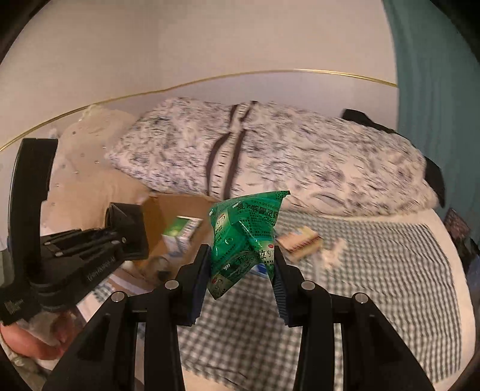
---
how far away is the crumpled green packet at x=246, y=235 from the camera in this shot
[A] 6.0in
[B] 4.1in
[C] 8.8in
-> B
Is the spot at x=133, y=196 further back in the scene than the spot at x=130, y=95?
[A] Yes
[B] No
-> B
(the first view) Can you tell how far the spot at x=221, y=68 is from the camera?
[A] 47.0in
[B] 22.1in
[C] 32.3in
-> A
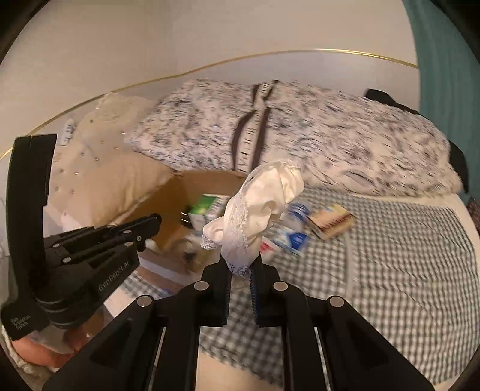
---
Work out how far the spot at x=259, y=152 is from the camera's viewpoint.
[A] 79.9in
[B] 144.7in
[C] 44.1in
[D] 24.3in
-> D
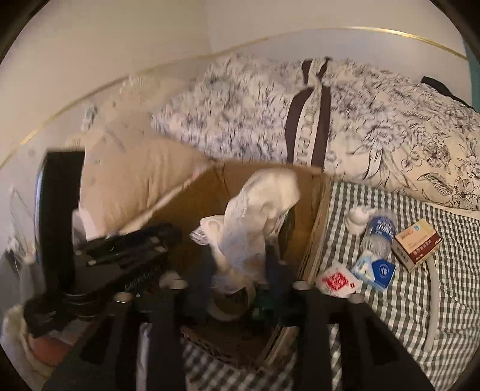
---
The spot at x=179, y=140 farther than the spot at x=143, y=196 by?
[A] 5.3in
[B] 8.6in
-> A
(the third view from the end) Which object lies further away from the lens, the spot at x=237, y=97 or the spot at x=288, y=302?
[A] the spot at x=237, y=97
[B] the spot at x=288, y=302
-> A
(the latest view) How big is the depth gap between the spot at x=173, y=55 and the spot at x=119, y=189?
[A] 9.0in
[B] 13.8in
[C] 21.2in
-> C
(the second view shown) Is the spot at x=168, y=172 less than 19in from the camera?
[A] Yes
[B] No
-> B
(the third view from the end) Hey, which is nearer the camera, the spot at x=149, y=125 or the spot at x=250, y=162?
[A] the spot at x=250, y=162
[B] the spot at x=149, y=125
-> A
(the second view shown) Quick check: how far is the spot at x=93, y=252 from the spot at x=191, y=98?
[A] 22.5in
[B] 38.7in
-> B
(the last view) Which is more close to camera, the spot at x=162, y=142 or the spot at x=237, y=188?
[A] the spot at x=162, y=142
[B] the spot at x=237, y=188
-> B
